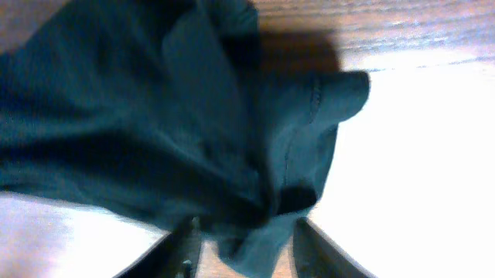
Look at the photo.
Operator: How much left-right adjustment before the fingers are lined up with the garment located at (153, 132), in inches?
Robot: Close to 2 in to the left.
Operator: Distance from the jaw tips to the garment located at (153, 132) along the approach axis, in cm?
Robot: Estimated 5 cm.
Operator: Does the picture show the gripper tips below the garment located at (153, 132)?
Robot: Yes.
